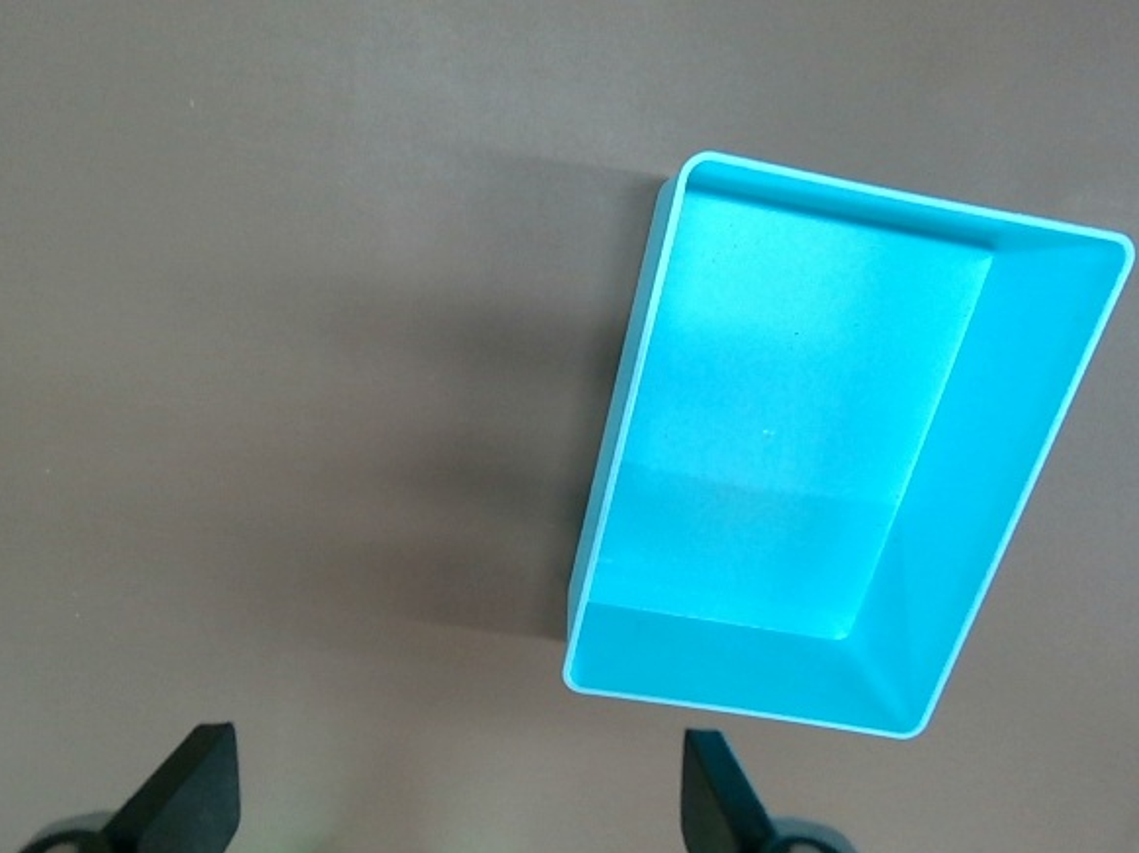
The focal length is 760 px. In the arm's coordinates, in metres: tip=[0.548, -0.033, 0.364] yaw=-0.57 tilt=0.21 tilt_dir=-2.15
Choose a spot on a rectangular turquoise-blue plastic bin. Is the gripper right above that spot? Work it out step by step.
Rectangular turquoise-blue plastic bin: pixel (854, 360)
Where the gripper would land: (495, 389)
Offset right in the image ≈ 0.240 m
Offset up in the image ≈ 0.017 m
Image right, in the arm's axes = (cos(yaw), sin(yaw)) = (cos(-0.57), sin(-0.57)) = (0.842, -0.540)
Image up, in the arm's axes = (-sin(yaw), cos(yaw)) = (0.540, 0.842)
Move = offset right · image right + offset up · image up = 0.240 · (0.842, -0.540) + 0.017 · (0.540, 0.842) = (0.211, -0.115) m
Target = tip + move = (0.548, -0.033) + (0.211, -0.115) = (0.759, -0.148) m
Distance to move = √(0.211² + (-0.115)²) = 0.240 m
Lined up (within 0.02 m)? 0.240 ≥ 0.02, so no
